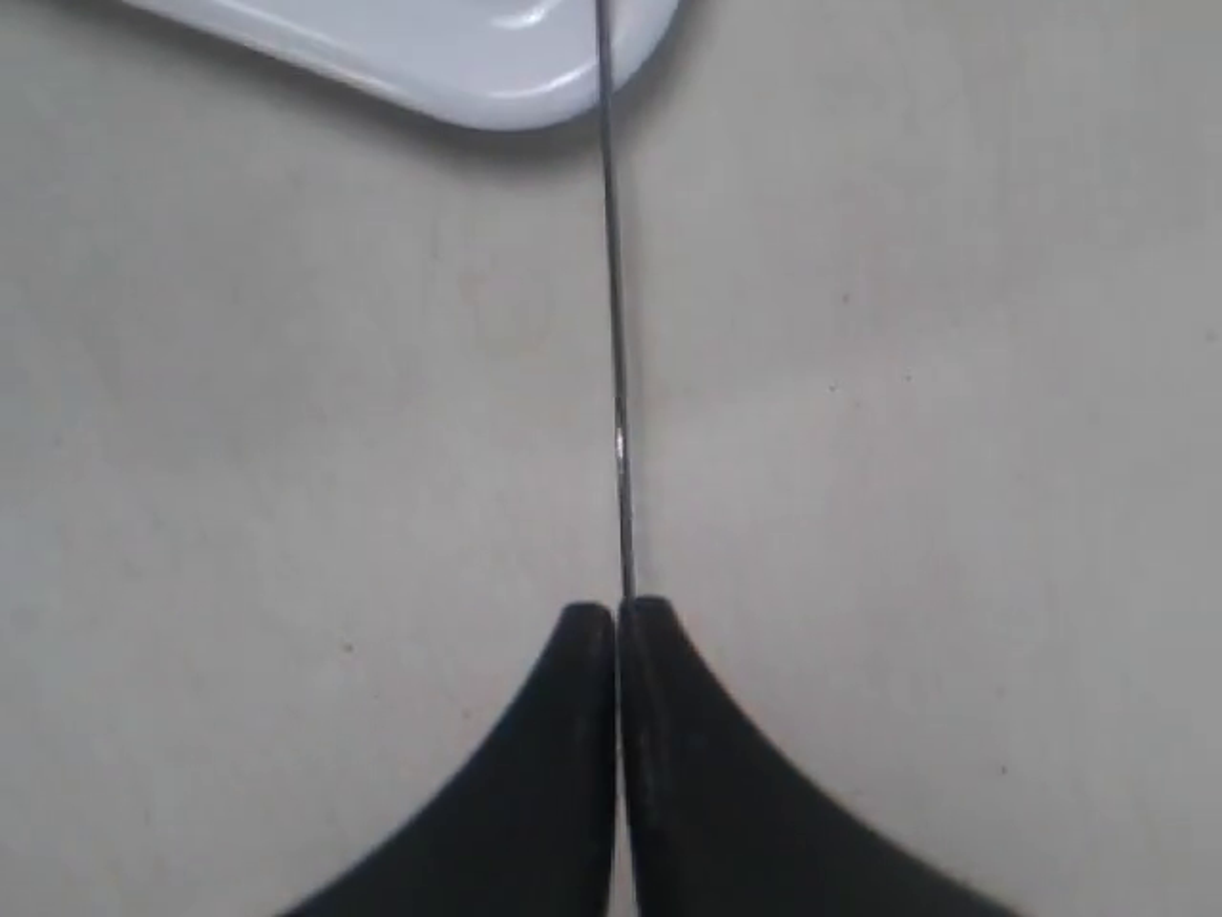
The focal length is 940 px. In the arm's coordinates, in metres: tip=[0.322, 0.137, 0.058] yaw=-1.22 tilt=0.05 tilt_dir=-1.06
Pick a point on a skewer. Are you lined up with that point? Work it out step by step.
Skewer: pixel (615, 287)
Going straight down, the gripper lands at: (592, 460)
Gap right in the image: about 0.005 m
Gap up in the image: about 0.036 m
Image right, in the arm's axes = (cos(yaw), sin(yaw)) = (cos(-1.22), sin(-1.22)) = (0.344, -0.939)
Image up, in the arm's axes = (-sin(yaw), cos(yaw)) = (0.939, 0.344)
Move = gap right * image right + gap up * image up = 0.005 * (0.344, -0.939) + 0.036 * (0.939, 0.344) = (0.036, 0.008) m
Target = tip + move = (0.322, 0.137) + (0.036, 0.008) = (0.358, 0.145) m
Distance to move = sqrt(0.036^2 + 0.008^2) = 0.037 m
Lined up (within 0.02 m)? 0.037 >= 0.02, so no
